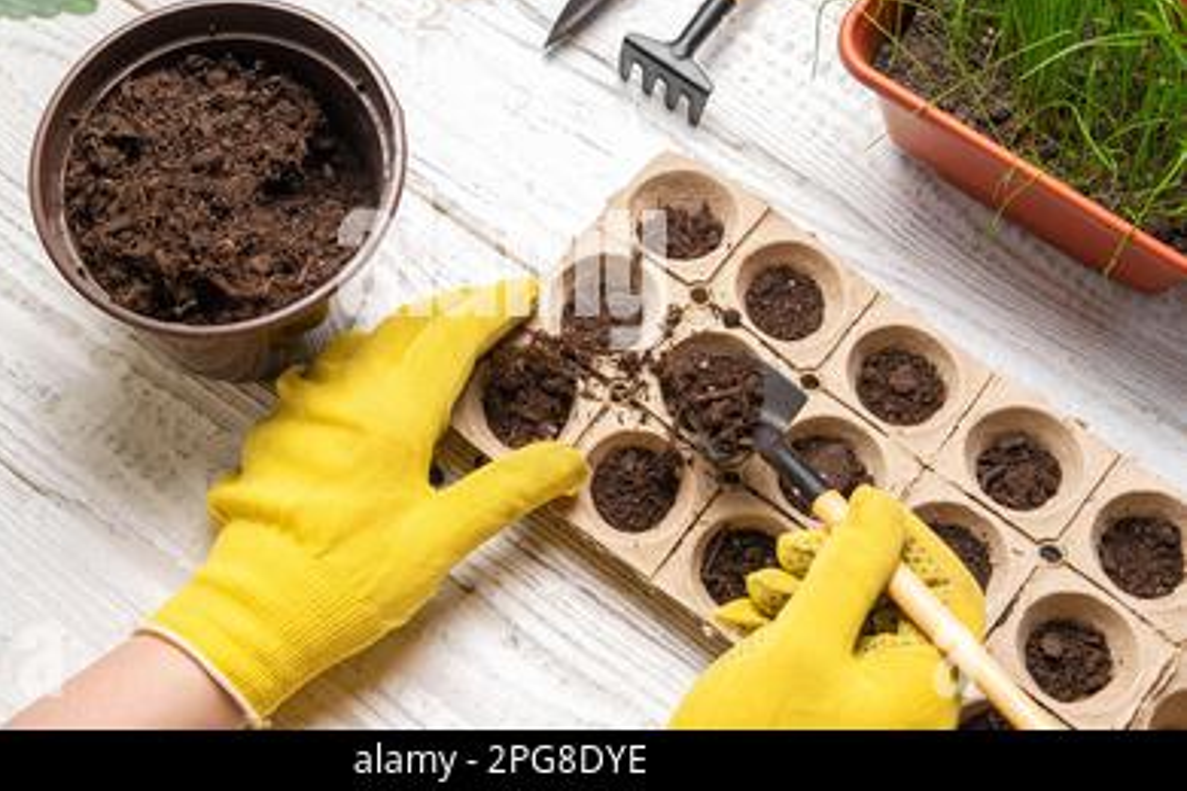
- Is the yellow rubber glove at pixel (x=354, y=503)'s width under 0.04 m?
- No
- Estimate the peat pot cell at pixel (x=1081, y=652)'s real width, not how big it looks in the image.
- 0.059 m
- How wide is the brown plastic bowl at pixel (x=241, y=38) from the gripper's point of view?
- 0.137 m
